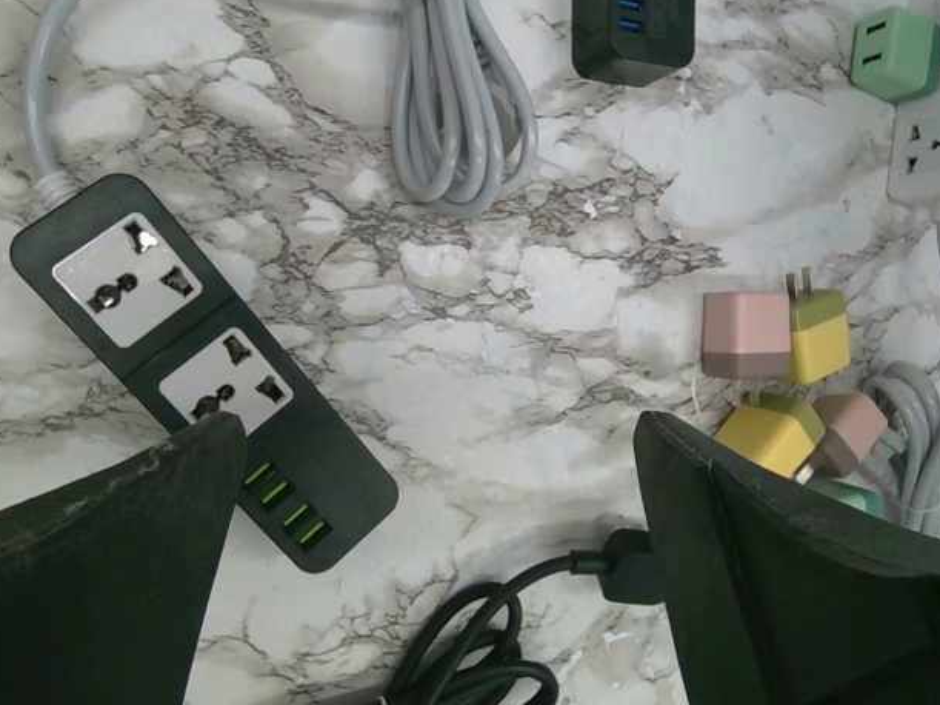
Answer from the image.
**Question:** If you faced the camera, which of your ears, right or left, would be nearer to the pink charger at pixel (748, 316)?
A) left
B) right
**Answer:** A) left

**Question:** In 'the green plug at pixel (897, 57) is ___ the camera than the black power strip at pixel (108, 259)', which phrase, closer to or farther from, would make the sentence wrong?
A) closer to
B) farther from
**Answer:** A) closer to

**Question:** Suppose both were swapped for identical balls at the same spots. Which ball would appear tinier, the black power strip or the green plug?
A) the black power strip
B) the green plug
**Answer:** B) the green plug

**Question:** Assuming x increases rightward, does the black power strip have a smaller x-coordinate than the image's centre pixel?
A) no
B) yes
**Answer:** B) yes

**Question:** If this photo were flipped top-to-bottom, on which side would the green plug appear, right or left?
A) right
B) left
**Answer:** A) right

**Question:** With image x growing to the right, if the target is the green plug and the gripper is at the pink charger at pixel (748, 316), is the error (target x minus gripper x) negative or positive?
A) positive
B) negative
**Answer:** A) positive

